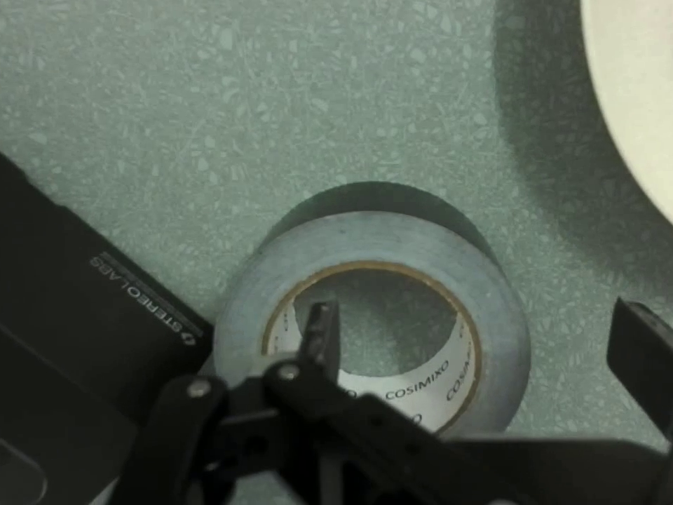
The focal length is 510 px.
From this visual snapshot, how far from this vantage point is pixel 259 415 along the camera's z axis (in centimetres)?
11.2

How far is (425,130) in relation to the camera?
0.211 m

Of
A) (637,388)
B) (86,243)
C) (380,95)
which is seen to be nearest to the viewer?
(637,388)

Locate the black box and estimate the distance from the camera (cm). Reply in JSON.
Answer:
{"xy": [27, 294], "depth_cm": 19.0}

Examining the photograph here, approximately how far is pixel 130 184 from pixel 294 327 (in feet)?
0.314

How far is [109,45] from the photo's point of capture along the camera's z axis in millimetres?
214

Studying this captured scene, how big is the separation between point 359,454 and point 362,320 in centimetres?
15.8

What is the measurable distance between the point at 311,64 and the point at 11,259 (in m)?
0.134

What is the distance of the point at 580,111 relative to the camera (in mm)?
202

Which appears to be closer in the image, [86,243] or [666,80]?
[666,80]

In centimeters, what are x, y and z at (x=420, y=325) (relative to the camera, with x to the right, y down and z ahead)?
(4.0, 3.4, 24.0)

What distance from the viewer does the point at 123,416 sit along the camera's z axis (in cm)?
18.0

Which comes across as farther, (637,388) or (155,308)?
(155,308)

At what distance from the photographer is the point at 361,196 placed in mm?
194

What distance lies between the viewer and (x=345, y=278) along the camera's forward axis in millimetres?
236

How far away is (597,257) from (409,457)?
17.7cm

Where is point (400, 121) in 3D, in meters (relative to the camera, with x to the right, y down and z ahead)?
(0.027, -0.054, 0.211)

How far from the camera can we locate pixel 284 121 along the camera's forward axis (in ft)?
0.711
